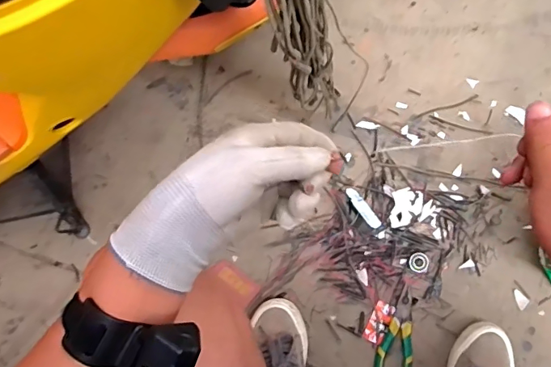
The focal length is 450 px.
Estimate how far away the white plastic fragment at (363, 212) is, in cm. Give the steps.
Endpoints: (346, 187), (379, 230)
Actual size ≈ 10.0 cm
Size in the image = √((379 - 346)² + (230 - 187)²) = 54 px
Depth = focal length · actual size / size in the image = 450 · 10.0 / 54 = 83.3 cm
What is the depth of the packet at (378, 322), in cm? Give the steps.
Endpoints: (387, 303), (367, 342)
Actual size ≈ 7.6 cm
Size in the image = √((387 - 367)² + (342 - 303)²) = 44 px
Depth = focal length · actual size / size in the image = 450 · 7.6 / 44 = 77.7 cm
